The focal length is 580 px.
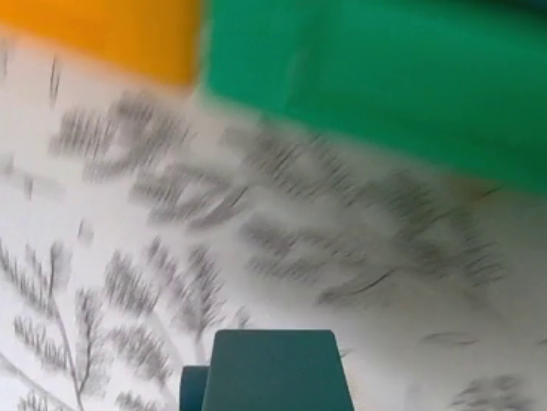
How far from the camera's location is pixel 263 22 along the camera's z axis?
85 mm

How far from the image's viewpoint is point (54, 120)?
135 mm

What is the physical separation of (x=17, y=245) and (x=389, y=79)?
9.7 cm

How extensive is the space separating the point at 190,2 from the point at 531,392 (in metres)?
0.112

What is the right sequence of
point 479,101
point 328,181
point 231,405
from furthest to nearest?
point 328,181, point 479,101, point 231,405

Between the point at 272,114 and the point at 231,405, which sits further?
the point at 272,114

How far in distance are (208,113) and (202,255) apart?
0.108 feet

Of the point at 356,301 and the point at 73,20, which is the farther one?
the point at 356,301

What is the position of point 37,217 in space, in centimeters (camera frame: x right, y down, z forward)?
(-5.7, 0.3, 13.7)

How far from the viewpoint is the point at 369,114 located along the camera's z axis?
9.6cm

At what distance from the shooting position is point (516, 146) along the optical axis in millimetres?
95

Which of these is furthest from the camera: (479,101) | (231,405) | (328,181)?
(328,181)

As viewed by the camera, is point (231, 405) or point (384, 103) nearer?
point (231, 405)

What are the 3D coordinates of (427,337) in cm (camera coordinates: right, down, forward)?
(3.5, 3.0, 13.4)

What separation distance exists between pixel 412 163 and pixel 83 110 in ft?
0.251

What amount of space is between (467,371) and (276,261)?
5.1 cm

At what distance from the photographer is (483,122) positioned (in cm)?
9.3

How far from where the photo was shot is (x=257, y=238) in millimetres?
134

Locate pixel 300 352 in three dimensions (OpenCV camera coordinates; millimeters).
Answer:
(4, 21, 81)

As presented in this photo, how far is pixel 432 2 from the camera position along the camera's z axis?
0.083 meters

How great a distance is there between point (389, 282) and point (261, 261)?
0.030 metres

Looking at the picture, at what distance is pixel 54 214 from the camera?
0.447 ft

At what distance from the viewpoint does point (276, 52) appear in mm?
89
